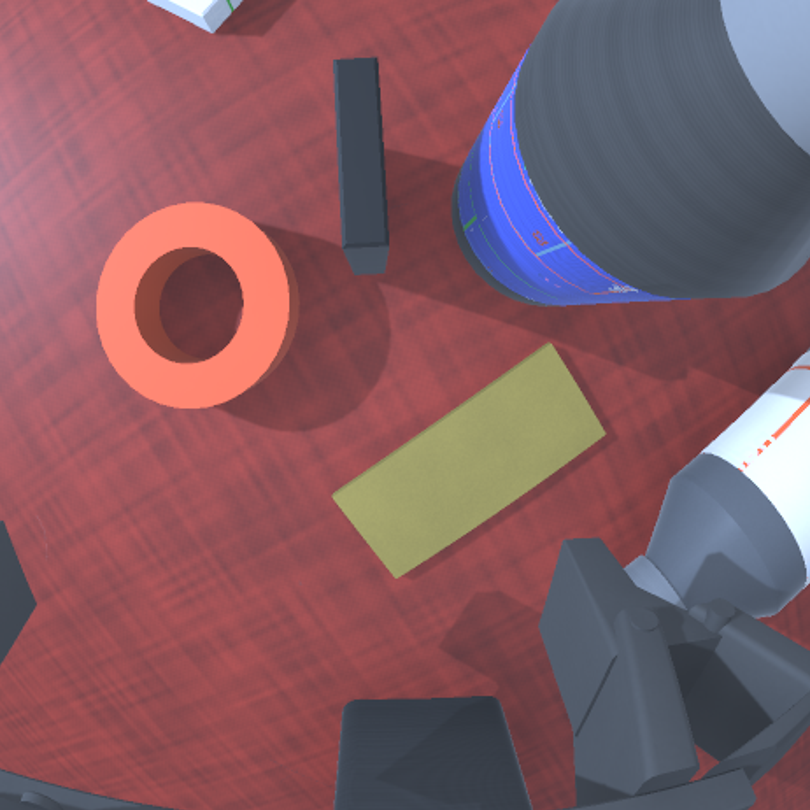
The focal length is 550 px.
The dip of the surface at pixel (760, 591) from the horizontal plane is 33°.
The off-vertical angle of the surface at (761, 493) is 42°.
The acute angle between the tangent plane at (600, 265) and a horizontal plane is 89°.
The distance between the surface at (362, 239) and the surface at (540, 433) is 91 millimeters.
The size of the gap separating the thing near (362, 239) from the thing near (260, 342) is 17 millimeters.
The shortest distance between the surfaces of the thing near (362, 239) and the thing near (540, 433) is 45 millimeters.
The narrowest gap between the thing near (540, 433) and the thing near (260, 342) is 41 millimeters.
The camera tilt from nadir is 9°.
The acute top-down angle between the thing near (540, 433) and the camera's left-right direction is 35°.
